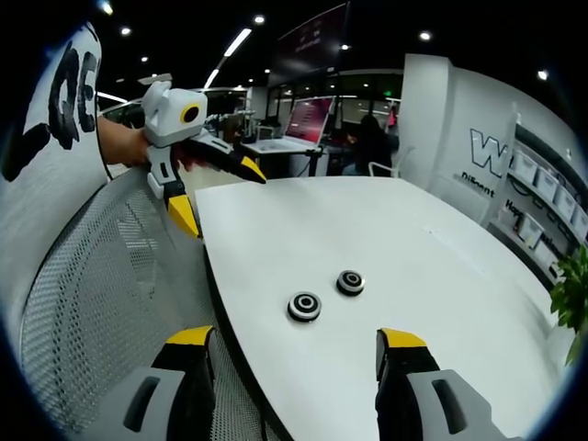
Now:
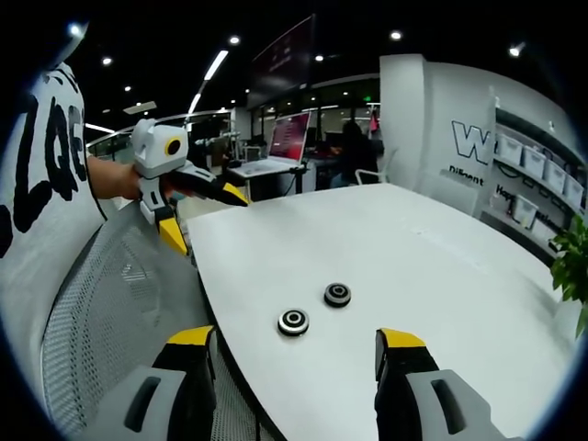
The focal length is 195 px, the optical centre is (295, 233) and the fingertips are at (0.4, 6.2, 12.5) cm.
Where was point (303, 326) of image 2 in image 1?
[314, 312]
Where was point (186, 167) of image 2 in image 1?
[201, 136]
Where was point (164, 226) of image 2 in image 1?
[174, 204]
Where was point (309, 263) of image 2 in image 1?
[322, 247]
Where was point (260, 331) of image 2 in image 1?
[268, 313]
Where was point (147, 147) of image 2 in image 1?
[160, 112]
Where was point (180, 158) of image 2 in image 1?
[196, 126]
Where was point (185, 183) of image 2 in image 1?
[199, 153]
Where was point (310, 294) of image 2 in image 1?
[322, 279]
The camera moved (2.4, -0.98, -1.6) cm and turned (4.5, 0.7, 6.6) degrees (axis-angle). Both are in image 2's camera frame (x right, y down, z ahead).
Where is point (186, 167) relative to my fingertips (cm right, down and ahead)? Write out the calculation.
Same point in image 1: (201, 136)
Lens distortion: too large to triangulate
Depth by eye ≈ 25.0 cm
Right of the camera ≈ -16.7 cm
Down from the camera ≈ -10.0 cm
Offset = (right, down, depth) - fingertips = (-16.7, -10.0, 25.0) - (0.4, 6.2, 12.5) = (-17.1, -16.2, 12.5) cm
Between the fingers? no
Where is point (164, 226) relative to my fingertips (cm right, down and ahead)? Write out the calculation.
Same point in image 1: (174, 204)
Lens distortion: too large to triangulate
Depth by eye ≈ 18.7 cm
Right of the camera ≈ -15.0 cm
Down from the camera ≈ -0.8 cm
Offset = (right, down, depth) - fingertips = (-15.0, -0.8, 18.7) - (0.4, 6.2, 12.5) = (-15.4, -7.0, 6.2) cm
Between the fingers? no
